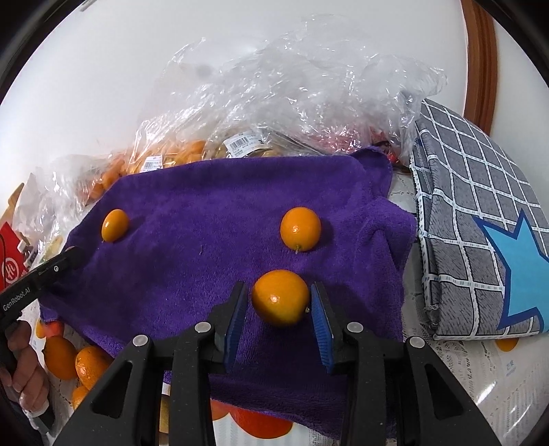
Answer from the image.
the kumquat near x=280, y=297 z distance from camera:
108 mm
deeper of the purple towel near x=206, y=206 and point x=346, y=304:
The purple towel near x=206, y=206
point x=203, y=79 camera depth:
260 mm
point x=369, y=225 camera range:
132 mm
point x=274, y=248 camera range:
169 mm
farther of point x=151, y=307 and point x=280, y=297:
Point x=151, y=307
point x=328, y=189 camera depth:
198 mm
